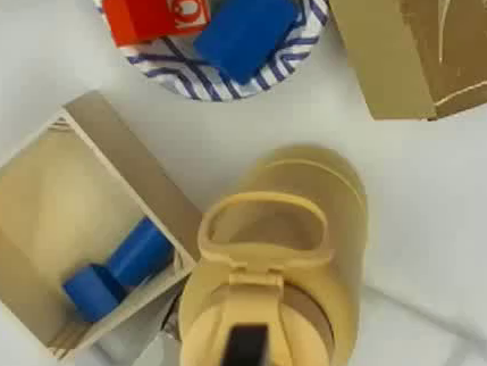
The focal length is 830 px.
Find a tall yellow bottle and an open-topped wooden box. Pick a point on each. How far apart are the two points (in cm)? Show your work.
Tall yellow bottle: at (280, 233), depth ≈ 41.6 cm
Open-topped wooden box: at (34, 225), depth ≈ 61.4 cm
Offset across the image ≈ 19.5 cm
Depth offset = 61.4 - 41.6 = 19.8 cm
Distance = √(offset across the image² + depth offset²) = √(19.5² + 19.8²) = 27.8 cm
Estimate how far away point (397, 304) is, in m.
0.642
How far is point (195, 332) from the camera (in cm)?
39.7
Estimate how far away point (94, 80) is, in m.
0.573
